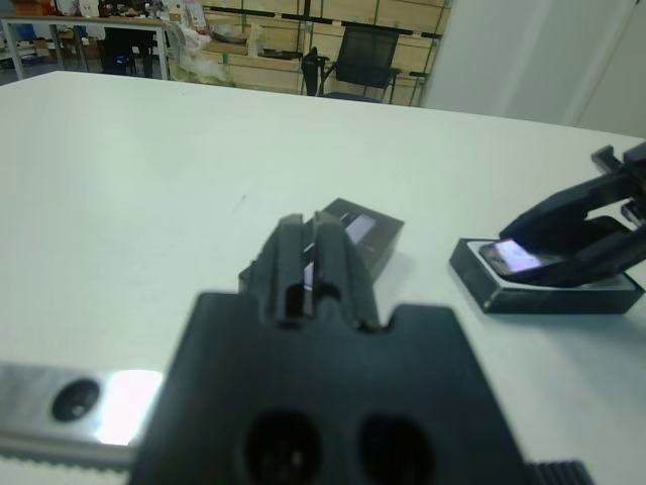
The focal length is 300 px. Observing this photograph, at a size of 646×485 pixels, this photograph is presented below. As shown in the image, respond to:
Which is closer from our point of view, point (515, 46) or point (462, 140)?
point (462, 140)

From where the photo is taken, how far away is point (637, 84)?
60.41 inches

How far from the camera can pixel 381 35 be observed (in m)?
2.166

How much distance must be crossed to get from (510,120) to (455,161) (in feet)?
1.252

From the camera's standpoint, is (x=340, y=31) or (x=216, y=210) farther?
(x=340, y=31)

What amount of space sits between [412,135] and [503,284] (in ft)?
1.195

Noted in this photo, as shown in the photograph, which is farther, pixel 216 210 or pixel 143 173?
pixel 143 173

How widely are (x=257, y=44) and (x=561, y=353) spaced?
2909 millimetres

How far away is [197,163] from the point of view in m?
0.304

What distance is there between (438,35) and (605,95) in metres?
1.329

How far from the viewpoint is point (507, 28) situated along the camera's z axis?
2.030m

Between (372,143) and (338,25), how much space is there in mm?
2563

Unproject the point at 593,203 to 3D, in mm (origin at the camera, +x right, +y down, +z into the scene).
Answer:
(158, -22, 161)

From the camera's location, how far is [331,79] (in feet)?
7.823

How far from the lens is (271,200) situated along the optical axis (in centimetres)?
25.7

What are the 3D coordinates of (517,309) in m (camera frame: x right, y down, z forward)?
(0.123, 0.038, 0.172)

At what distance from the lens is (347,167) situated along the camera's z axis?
1.098ft

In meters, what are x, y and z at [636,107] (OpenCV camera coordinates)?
(1.809, -0.747, 1.538)

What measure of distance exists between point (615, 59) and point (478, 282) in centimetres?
256.8

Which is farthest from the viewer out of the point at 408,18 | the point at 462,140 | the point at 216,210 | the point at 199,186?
the point at 408,18

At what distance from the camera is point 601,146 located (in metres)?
0.553

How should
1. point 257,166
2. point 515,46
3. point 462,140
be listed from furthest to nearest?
point 515,46 > point 462,140 > point 257,166

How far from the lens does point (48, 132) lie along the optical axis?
336 millimetres
